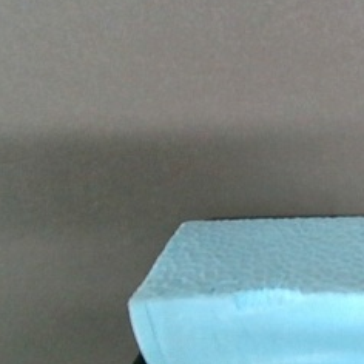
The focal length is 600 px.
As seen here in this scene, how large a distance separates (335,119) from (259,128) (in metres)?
0.022

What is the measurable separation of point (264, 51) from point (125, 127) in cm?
4.7

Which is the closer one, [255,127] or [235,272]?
[235,272]

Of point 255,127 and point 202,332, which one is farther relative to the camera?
point 255,127

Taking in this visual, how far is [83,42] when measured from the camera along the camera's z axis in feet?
0.589

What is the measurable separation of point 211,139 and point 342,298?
72mm

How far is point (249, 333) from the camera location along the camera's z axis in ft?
0.423

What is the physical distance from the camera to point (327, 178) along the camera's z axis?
175mm

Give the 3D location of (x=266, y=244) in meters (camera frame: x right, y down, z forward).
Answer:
(0.022, 0.016, 0.155)

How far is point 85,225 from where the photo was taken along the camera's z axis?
195 mm

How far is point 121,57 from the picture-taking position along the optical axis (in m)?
0.178

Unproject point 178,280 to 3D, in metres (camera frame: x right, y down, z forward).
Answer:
(0.000, 0.022, 0.140)

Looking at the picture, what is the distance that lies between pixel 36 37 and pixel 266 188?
8.0 centimetres

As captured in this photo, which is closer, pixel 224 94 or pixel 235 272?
pixel 235 272

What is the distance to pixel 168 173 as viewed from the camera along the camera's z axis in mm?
185

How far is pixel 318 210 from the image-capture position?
17.8cm

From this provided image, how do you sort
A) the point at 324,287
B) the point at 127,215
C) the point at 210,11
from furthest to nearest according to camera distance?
the point at 127,215, the point at 210,11, the point at 324,287

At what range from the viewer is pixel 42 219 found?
0.198m

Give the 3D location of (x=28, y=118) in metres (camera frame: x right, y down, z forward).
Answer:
(-0.045, -0.019, 0.189)

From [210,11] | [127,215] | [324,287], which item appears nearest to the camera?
[324,287]

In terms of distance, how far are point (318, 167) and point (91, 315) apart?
8.8 centimetres

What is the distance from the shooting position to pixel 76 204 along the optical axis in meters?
0.194

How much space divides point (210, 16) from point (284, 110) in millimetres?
34
